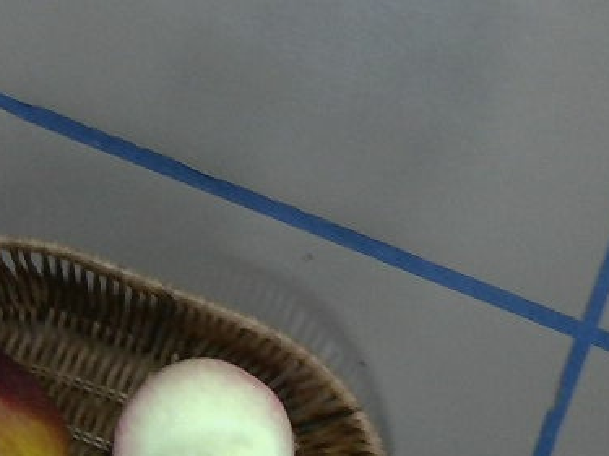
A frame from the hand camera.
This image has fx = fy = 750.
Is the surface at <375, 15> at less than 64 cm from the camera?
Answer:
yes
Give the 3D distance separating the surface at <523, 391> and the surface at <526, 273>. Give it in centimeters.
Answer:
6.4 cm
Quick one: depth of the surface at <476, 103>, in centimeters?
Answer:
41.8 cm
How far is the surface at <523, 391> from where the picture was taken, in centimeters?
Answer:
41.6 cm
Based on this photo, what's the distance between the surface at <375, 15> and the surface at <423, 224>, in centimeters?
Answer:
12.0 cm
